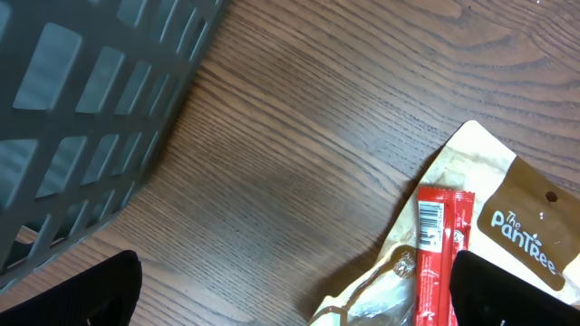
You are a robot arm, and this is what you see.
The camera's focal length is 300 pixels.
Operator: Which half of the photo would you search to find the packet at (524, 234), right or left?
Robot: right
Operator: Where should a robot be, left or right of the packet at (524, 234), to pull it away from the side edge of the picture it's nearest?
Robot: left
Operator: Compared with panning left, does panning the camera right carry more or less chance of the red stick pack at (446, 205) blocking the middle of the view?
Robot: more
